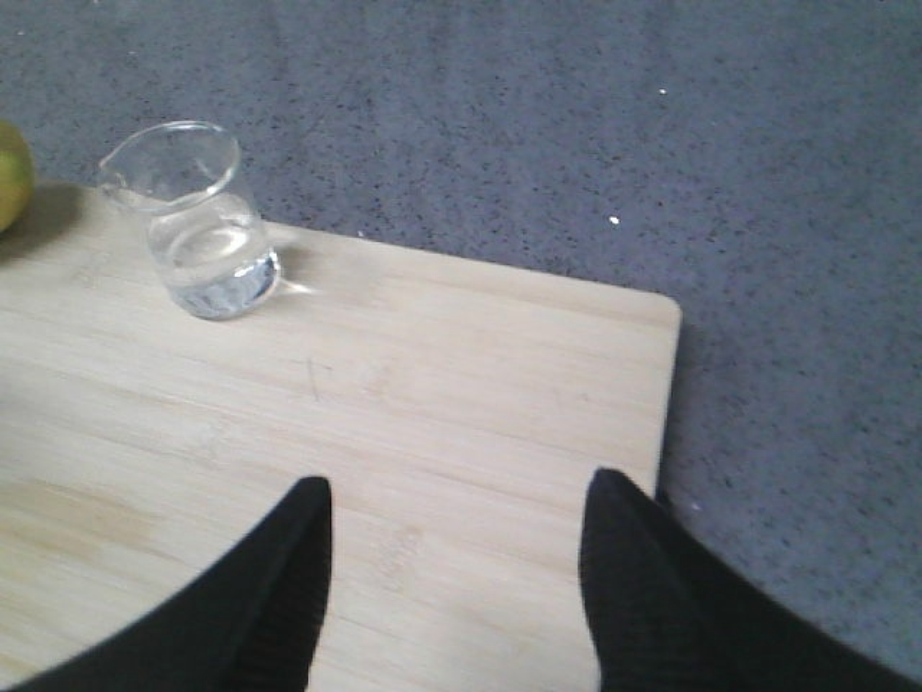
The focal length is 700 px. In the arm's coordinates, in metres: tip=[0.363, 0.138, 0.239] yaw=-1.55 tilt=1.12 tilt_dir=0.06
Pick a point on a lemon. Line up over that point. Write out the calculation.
Lemon: at (15, 150)
Where the gripper would land: below the picture
Gap right in the picture ≈ -0.190 m
Gap up in the picture ≈ 0.209 m
Picture right, in the arm's axes = (cos(yaw), sin(yaw)) = (cos(-1.55), sin(-1.55)) = (0.021, -1.000)
Picture up, in the arm's axes = (-sin(yaw), cos(yaw)) = (1.000, 0.021)
Move = gap right × picture right + gap up × picture up = -0.190 × (0.021, -1.000) + 0.209 × (1.000, 0.021) = (0.205, 0.194) m
Target = tip + move = (0.363, 0.138) + (0.205, 0.194) = (0.568, 0.332) m
Distance to move = √(0.205² + 0.194²) = 0.282 m
Lined up before moving (within 0.02 m)? 0.282 ≥ 0.02, so no
